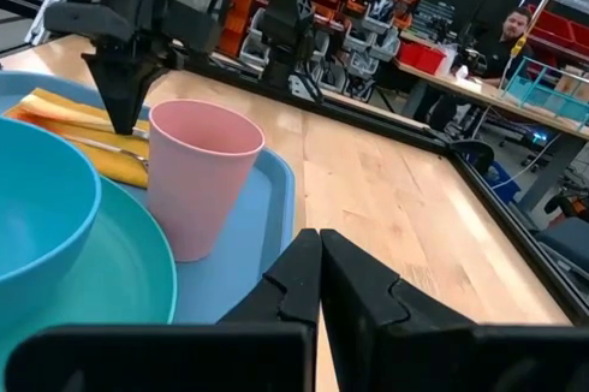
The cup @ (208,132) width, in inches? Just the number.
2.6
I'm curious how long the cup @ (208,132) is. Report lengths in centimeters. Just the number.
9.7
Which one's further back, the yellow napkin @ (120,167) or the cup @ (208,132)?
yellow napkin
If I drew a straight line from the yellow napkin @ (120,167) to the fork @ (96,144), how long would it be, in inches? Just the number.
1.5
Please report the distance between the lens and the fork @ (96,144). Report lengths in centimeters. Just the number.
36.9
